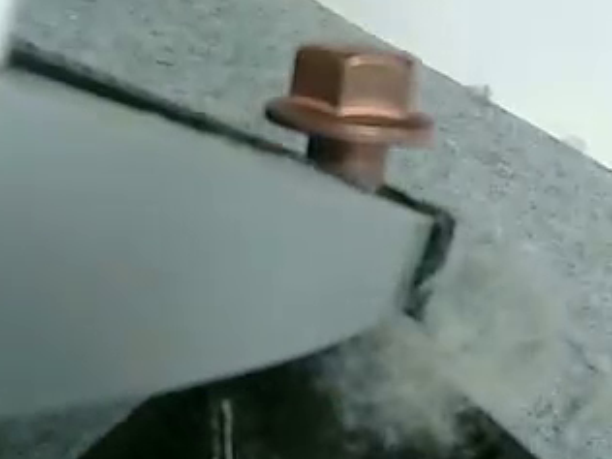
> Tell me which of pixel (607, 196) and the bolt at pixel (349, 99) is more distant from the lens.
pixel (607, 196)
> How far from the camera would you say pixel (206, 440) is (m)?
0.108 m
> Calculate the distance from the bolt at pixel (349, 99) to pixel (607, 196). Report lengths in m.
0.379 m
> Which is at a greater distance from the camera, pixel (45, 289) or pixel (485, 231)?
pixel (485, 231)
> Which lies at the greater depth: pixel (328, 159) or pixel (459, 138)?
pixel (459, 138)
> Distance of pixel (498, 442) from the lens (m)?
0.107 m
